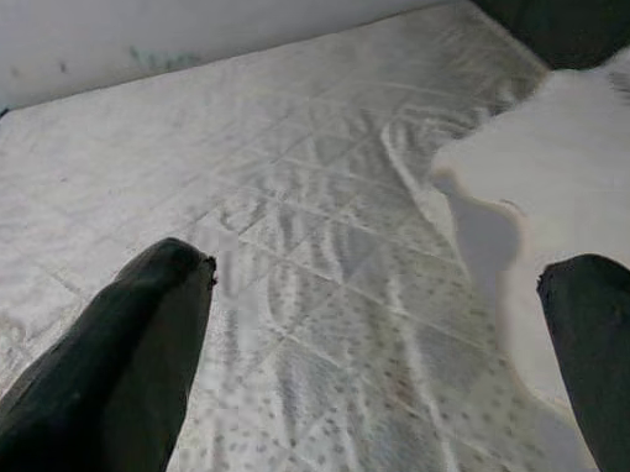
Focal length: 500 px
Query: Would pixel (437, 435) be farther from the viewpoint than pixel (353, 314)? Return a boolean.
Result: false
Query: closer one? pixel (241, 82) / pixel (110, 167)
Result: pixel (110, 167)
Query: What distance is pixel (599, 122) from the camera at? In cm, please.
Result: roughly 45.2 cm
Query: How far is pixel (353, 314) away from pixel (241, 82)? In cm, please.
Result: roughly 74.9 cm
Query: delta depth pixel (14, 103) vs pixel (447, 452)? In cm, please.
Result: roughly 93.6 cm
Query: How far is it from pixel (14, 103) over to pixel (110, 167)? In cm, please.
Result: roughly 59.8 cm
